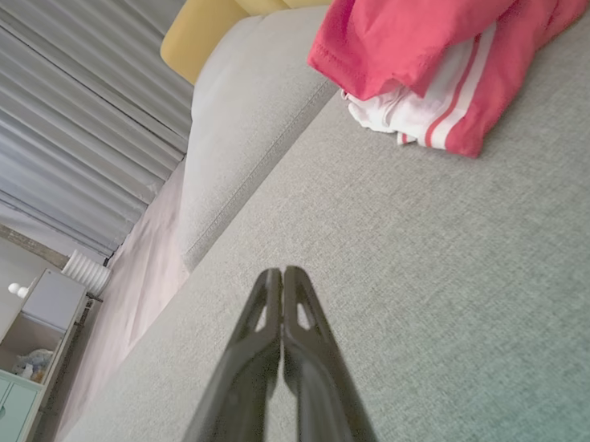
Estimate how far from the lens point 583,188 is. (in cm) 15.0
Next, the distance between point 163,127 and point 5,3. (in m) 1.454
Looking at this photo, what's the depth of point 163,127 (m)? 3.569
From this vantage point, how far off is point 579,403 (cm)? 11.6
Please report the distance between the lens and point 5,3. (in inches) 117.0
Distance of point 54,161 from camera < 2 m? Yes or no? no
